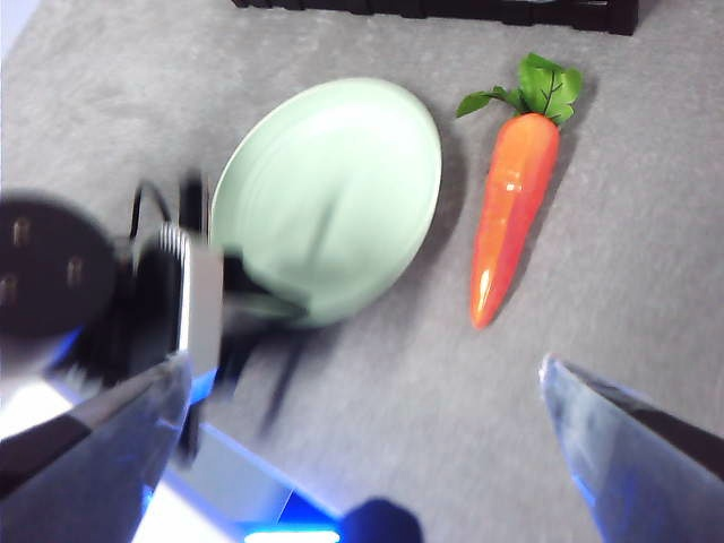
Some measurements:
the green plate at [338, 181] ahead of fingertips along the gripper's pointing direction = 29.8 cm.
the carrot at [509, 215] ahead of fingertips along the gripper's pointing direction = 19.8 cm.
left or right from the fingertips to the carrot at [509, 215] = Right.
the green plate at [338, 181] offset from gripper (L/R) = 2.6 cm to the left.
